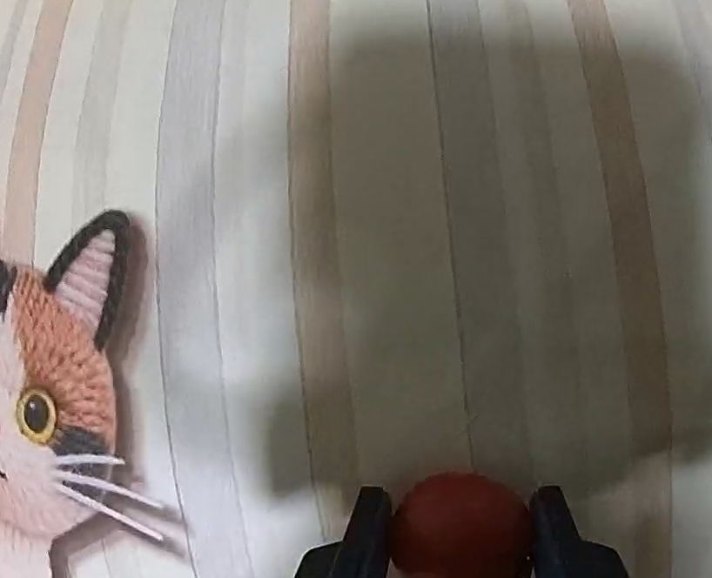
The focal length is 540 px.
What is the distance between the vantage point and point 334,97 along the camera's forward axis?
140mm

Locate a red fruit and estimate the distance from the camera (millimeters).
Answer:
(461, 537), 99 millimeters

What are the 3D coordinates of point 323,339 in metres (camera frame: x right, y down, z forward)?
(-0.008, 0.012, 0.132)

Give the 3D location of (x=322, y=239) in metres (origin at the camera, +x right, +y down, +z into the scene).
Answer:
(-0.009, -0.012, 0.135)

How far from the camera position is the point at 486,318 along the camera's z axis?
130 mm

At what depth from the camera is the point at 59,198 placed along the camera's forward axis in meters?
0.142

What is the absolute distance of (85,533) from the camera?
0.424ft

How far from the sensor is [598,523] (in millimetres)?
121

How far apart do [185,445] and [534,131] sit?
0.124 meters

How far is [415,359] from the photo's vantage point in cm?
12.9

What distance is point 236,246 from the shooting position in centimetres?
13.6

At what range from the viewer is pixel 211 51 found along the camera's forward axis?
0.473 feet

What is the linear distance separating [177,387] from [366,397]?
0.163ft

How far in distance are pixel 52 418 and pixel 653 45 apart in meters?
0.211

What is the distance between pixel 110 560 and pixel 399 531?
8.7cm
